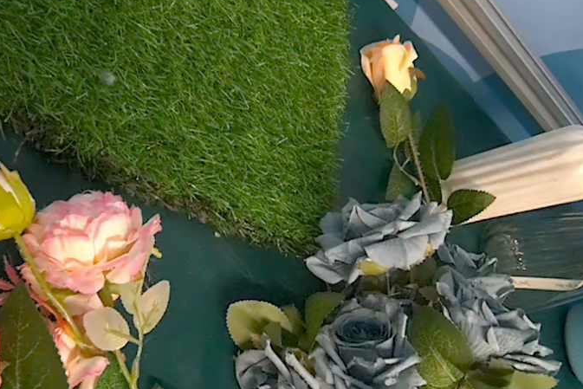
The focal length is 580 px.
Q: Of the two sideways gaps around the pink carnation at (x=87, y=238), is the gap to the left border the smaller one?
A: yes
Q: If you had to point to where the pink carnation isn't, would you point right or left of centre?
A: right
